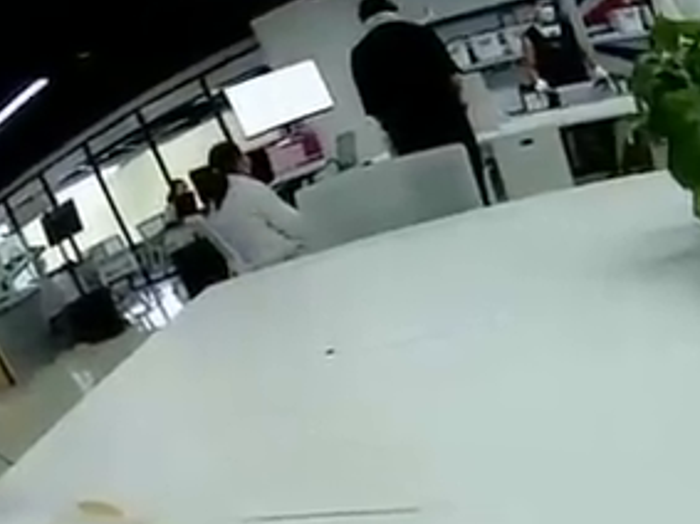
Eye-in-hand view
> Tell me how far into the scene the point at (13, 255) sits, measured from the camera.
Roughly 4.62 metres
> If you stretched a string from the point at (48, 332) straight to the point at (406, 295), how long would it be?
Roughly 4.82 metres
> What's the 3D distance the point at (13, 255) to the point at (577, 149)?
Roughly 5.19 metres
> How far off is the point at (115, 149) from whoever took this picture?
Roughly 5.17 metres
